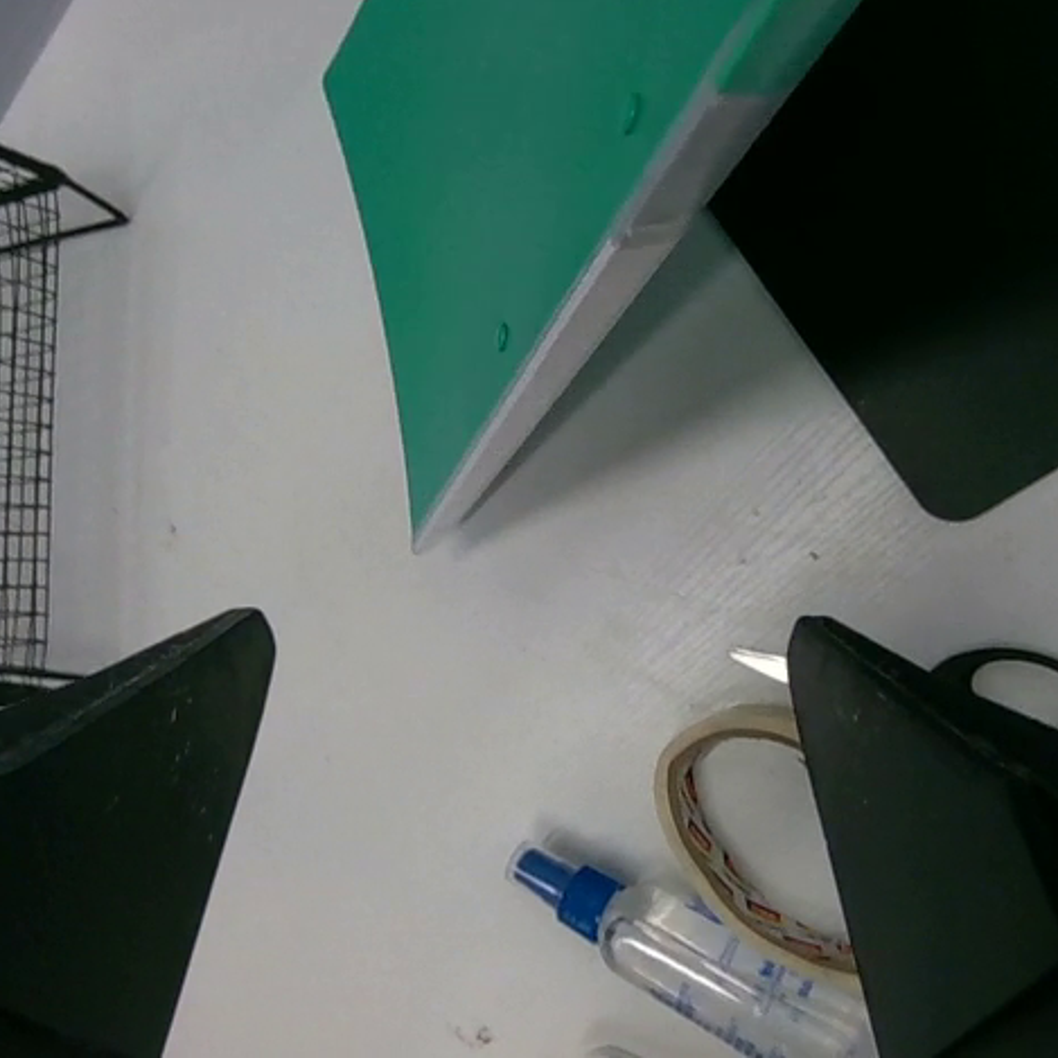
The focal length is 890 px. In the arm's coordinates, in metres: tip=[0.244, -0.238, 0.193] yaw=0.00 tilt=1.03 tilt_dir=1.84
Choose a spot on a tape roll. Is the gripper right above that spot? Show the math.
Tape roll: at (813, 955)
Spot straight below the gripper: (750, 620)
Offset right in the picture ≈ 0.022 m
Offset up in the picture ≈ -0.107 m
Picture right, in the arm's axes = (cos(yaw), sin(yaw)) = (cos(0.00), sin(0.00)) = (1.000, 0.000)
Picture up, in the arm's axes = (-sin(yaw), cos(yaw)) = (0.000, 1.000)
Move = offset right × picture right + offset up × picture up = 0.022 × (1.000, 0.000) + (-0.107) × (0.000, 1.000) = (0.022, -0.107) m
New position = tip + move = (0.244, -0.238) + (0.022, -0.107) = (0.266, -0.345) m
Distance to move = √(0.022² + (-0.107)²) = 0.109 m
Lined up (within 0.02 m)? 0.109 ≥ 0.02, so no
